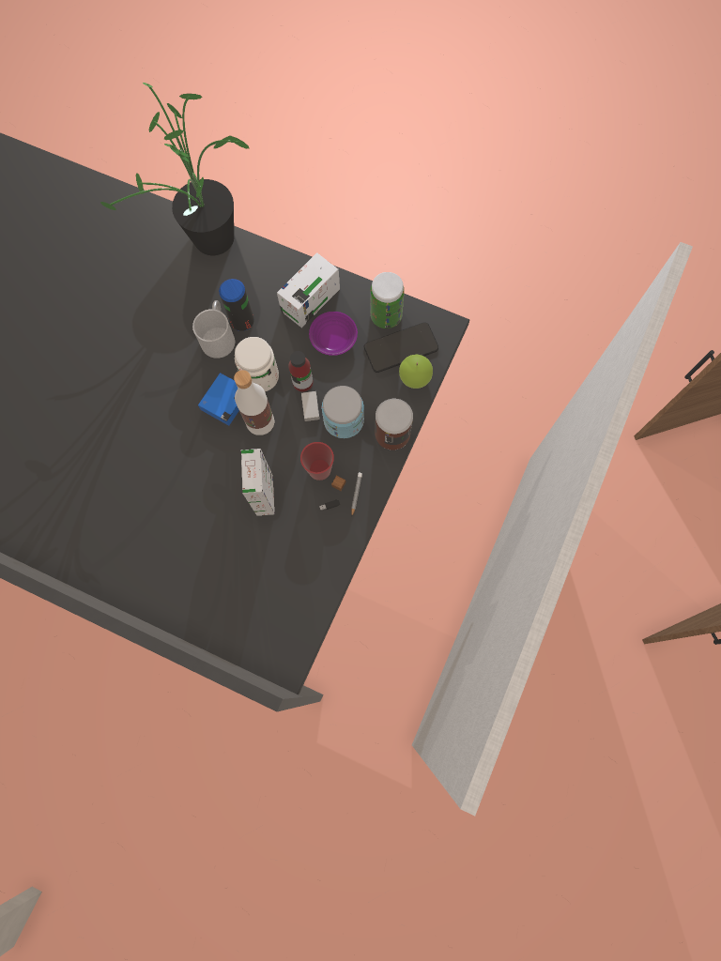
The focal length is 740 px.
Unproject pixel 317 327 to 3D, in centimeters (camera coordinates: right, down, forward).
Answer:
(-9.3, -33.1, 161.6)

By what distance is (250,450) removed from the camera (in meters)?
1.365

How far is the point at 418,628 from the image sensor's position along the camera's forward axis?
2.120m

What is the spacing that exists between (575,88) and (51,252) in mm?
1936

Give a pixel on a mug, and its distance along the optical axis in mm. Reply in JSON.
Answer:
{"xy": [213, 329], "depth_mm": 1628}

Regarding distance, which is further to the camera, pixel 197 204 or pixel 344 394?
pixel 197 204

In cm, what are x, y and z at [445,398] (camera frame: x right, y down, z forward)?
(26.4, -25.5, 230.9)

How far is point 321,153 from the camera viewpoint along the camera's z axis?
8.396 ft

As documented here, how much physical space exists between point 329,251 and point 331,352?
980mm

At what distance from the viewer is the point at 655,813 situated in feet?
6.502

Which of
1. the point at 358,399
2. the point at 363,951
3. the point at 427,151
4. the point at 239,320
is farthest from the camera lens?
the point at 427,151

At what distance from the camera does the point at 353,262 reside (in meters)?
2.443

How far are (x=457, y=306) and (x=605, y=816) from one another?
1.549 metres

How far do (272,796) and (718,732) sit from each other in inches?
48.31

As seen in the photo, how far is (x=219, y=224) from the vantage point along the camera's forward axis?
61.71 inches

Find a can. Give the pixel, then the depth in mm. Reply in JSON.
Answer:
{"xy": [393, 423], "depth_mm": 1451}

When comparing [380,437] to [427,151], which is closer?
[380,437]

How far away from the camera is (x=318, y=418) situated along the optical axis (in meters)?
1.563

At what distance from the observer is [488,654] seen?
129.9cm
